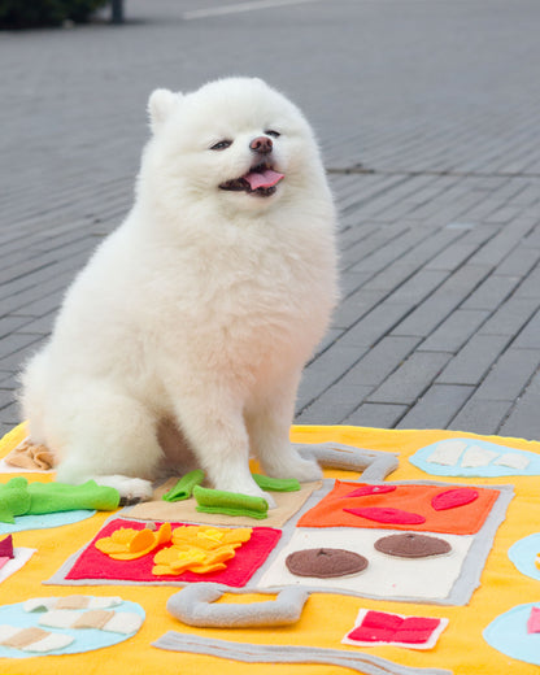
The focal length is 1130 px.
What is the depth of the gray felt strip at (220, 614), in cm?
298.6
